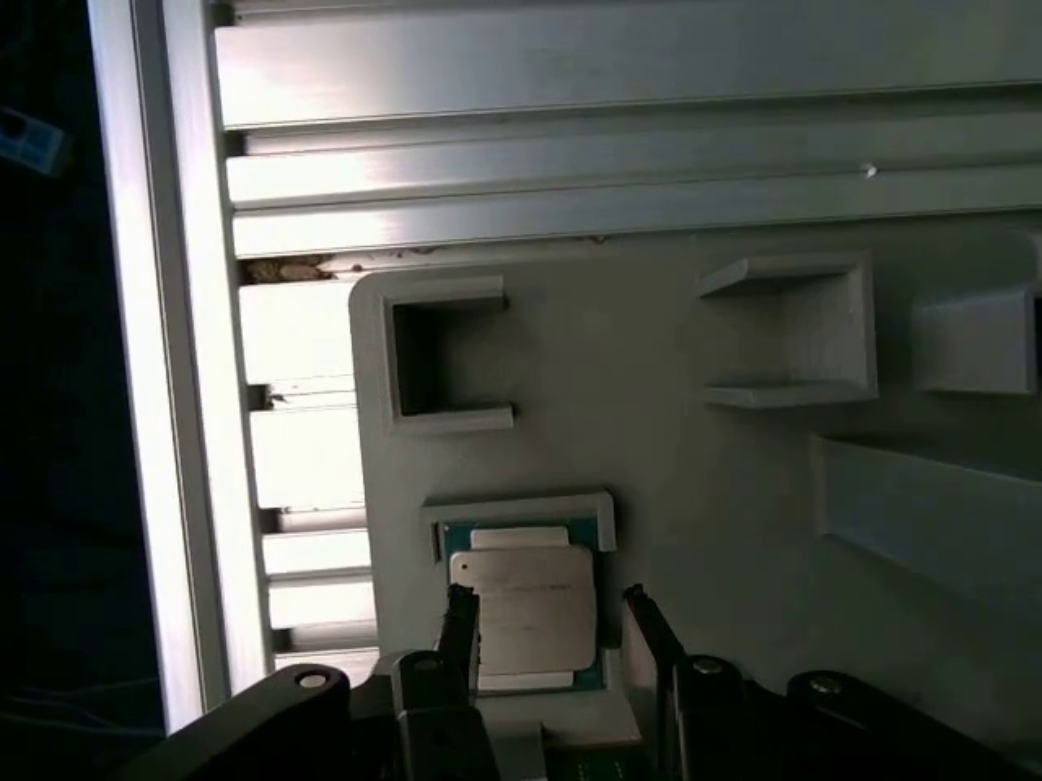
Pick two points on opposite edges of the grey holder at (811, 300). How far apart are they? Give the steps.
Physical size ≈ 3.8 cm
Opposite edges: (783, 255), (791, 405)
Size in pixels = √((791 − 783)² + (405 − 255)²) = 150 px
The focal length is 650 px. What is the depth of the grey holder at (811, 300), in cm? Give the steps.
Distance = focal length × physical size ÷ size in pixels = 650 × 3.8 ÷ 150 = 16.5 cm
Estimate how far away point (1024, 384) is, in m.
0.17
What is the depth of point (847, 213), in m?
0.21
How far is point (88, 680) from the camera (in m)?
1.06
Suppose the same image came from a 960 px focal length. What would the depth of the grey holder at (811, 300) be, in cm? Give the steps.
Distance = focal length × physical size ÷ size in pixels = 960 × 3.8 ÷ 150 = 24.3 cm
